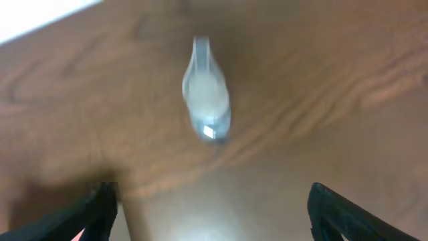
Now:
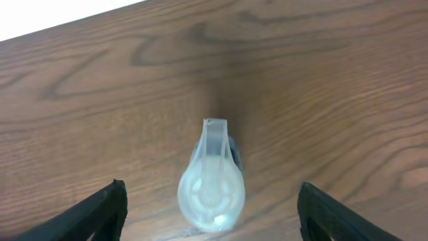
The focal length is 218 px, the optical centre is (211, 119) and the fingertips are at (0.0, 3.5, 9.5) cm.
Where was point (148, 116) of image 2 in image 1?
[152, 79]
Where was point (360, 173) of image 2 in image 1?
[329, 101]
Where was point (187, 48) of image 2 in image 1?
[175, 19]
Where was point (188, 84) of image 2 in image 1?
[181, 49]
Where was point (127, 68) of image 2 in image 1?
[128, 44]
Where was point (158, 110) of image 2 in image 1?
[160, 73]
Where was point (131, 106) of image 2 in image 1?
[136, 73]
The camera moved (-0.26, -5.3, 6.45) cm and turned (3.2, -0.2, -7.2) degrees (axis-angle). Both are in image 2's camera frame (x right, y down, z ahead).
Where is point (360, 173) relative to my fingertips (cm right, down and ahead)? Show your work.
In image 1: (329, 101)
Lens distortion: small
With the camera's turn undone = (329, 101) rotated by (-3.2, 0.2, 7.2) degrees = (330, 128)
Parallax in y = 128 - 173 = -45 px
Pixels from centre = 128 - 119 = 9 px
Depth = (focal length * move down - pixels from centre * move ahead) / parallax = (218 * (-5.3) - 9 * 6.45) / (-45) = (-1155.4 - 58.05) / (-45) = -1213.45 / (-45) = 27.0 cm
Right of the camera: about 18.7 cm
Down from the camera: about 6.8 cm
Offset = (right, down, depth) - fingertips = (18.7, 6.8, 27.0) - (0.0, 3.5, 9.5) = (18.7, 3.3, 17.5) cm
If I closed now, would that point be between the fingertips? no
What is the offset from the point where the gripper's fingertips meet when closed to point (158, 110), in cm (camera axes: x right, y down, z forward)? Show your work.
In image 1: (160, 73)
Lens distortion: small
With the camera's turn undone = (160, 73) rotated by (-3.2, 0.2, 7.2) degrees = (167, 80)
Parallax in y = 80 - 110 = -30 px
Pixels from centre = 80 - 119 = -39 px
Depth = (focal length * move down - pixels from centre * move ahead) / parallax = (218 * (-5.3) - (-39) * 6.45) / (-30) = (-1155.4 - (-251.55)) / (-30) = -903.85 / (-30) = 30.1 cm
Right of the camera = (x - centre x) * depth / focal length = (158 - 211) * 30.1 / 218 = -7.3 cm
Down from the camera = (y - centre y) * depth / focal length = (110 - 119) * 30.1 / 218 = -1.2 cm
Offset = (right, down, depth) - fingertips = (-7.3, -1.2, 30.1) - (0.0, 3.5, 9.5) = (-7.3, -4.7, 20.6) cm
If I closed now, would that point be between the fingertips? no
